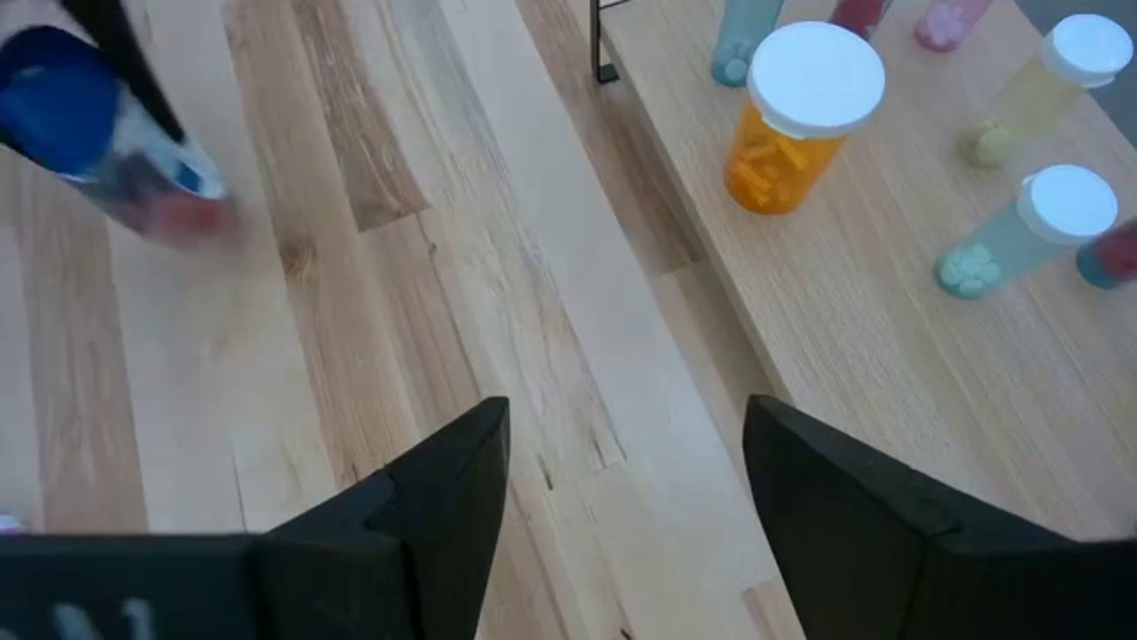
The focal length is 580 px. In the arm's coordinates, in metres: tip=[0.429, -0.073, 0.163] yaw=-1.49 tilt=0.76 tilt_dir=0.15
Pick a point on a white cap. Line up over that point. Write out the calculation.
White cap: at (814, 82)
Going straight down, the gripper lands at: (623, 502)
Offset right in the picture: about 0.070 m
Offset up in the picture: about 0.128 m
Picture right, in the arm's axes = (cos(yaw), sin(yaw)) = (cos(-1.49), sin(-1.49)) = (0.081, -0.997)
Picture up, in the arm's axes = (-sin(yaw), cos(yaw)) = (0.997, 0.081)
Move = offset right * picture right + offset up * picture up = 0.070 * (0.081, -0.997) + 0.128 * (0.997, 0.081) = (0.133, -0.059) m
Target = tip + move = (0.429, -0.073) + (0.133, -0.059) = (0.562, -0.132) m
Distance to move = sqrt(0.133^2 + (-0.059)^2) = 0.145 m
Lined up to begin with (within 0.02 m)? 0.145 >= 0.02, so no
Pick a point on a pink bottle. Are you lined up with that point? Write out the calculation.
Pink bottle: at (942, 38)
Going straight down, the gripper lands at: (623, 502)
Offset right in the picture: about 0.159 m
Offset up in the picture: about 0.207 m
Picture right, in the arm's axes = (cos(yaw), sin(yaw)) = (cos(-1.49), sin(-1.49)) = (0.081, -0.997)
Picture up, in the arm's axes = (-sin(yaw), cos(yaw)) = (0.997, 0.081)
Move = offset right * picture right + offset up * picture up = 0.159 * (0.081, -0.997) + 0.207 * (0.997, 0.081) = (0.219, -0.142) m
Target = tip + move = (0.429, -0.073) + (0.219, -0.142) = (0.648, -0.215) m
Distance to move = sqrt(0.219^2 + (-0.142)^2) = 0.261 m
Lined up (within 0.02 m)? 0.261 >= 0.02, so no
